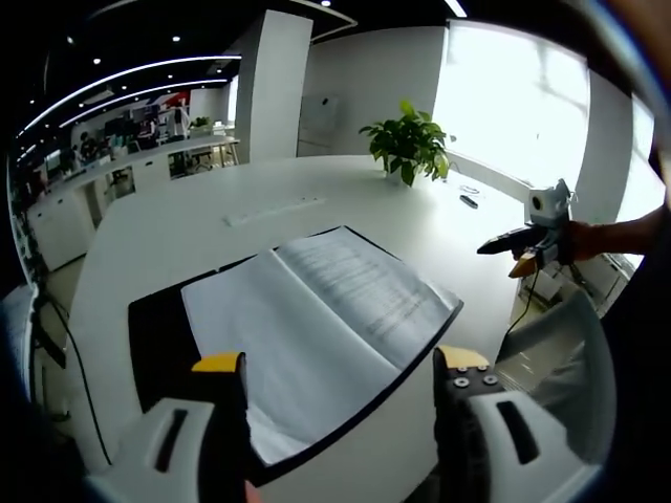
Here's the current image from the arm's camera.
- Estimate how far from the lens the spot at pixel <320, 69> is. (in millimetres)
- 2678 mm, roughly.
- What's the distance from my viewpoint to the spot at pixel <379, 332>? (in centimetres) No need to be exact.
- It's about 27 cm away.
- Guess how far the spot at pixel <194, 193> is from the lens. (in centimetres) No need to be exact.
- The camera is 62 cm from the spot at pixel <194, 193>.
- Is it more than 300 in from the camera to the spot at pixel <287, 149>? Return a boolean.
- False
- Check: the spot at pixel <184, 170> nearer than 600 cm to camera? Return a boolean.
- True
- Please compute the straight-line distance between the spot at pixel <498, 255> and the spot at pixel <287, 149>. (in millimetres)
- It comes to 2978 mm.
